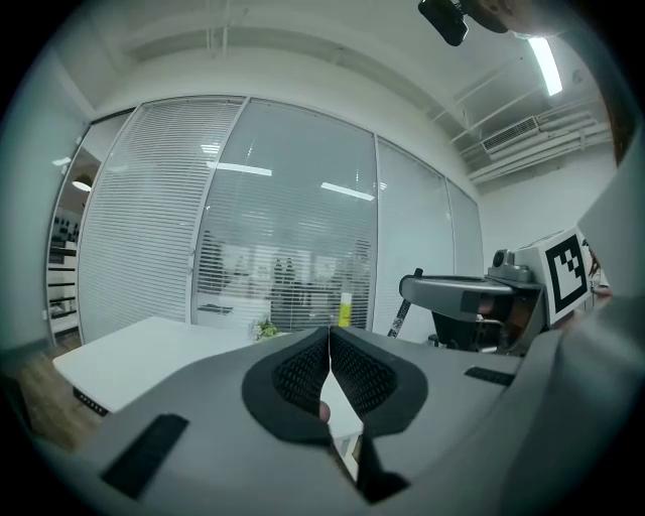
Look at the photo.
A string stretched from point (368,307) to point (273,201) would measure 87cm.
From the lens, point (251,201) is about 76cm away.
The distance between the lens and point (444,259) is 126cm.
